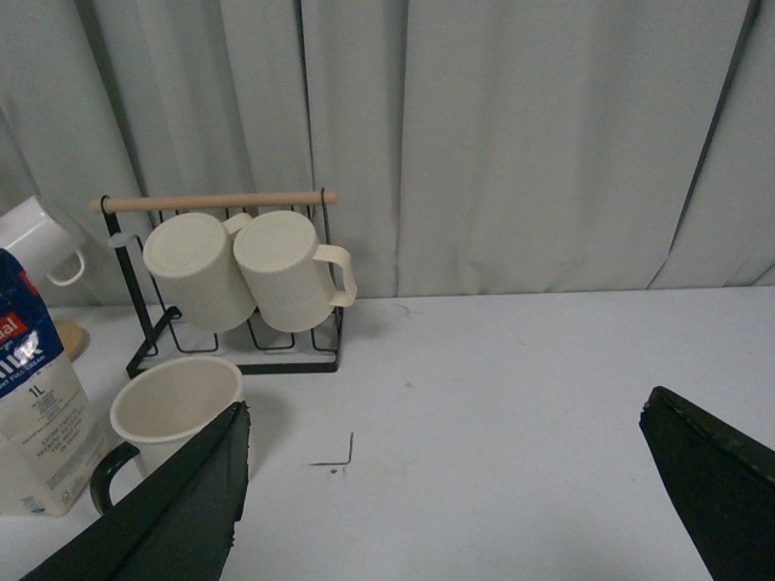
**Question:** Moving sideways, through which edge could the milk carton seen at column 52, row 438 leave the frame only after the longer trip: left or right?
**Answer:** Right

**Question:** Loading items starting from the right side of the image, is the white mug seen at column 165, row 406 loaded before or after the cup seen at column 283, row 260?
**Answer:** After

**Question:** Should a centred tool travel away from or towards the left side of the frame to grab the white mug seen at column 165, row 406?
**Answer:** Towards

